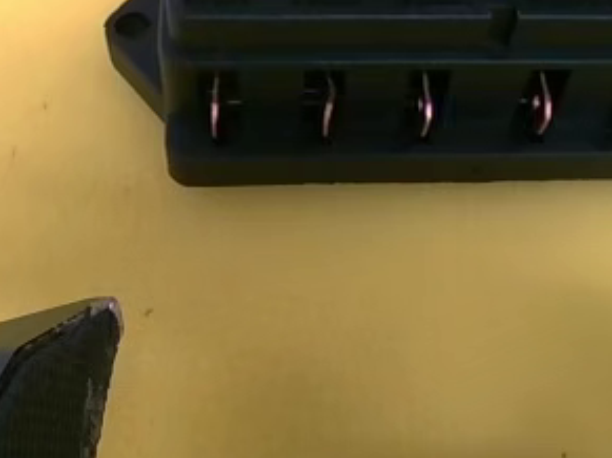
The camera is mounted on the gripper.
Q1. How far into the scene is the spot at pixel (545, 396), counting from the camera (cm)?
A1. around 11.5 cm

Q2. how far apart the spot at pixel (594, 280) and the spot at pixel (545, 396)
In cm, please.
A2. around 2.3 cm

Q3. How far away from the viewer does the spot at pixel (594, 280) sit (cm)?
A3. around 12.8 cm

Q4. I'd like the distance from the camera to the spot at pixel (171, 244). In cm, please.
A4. around 13.0 cm

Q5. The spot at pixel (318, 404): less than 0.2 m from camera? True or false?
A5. true

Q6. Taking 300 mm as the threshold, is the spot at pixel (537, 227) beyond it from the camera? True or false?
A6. false

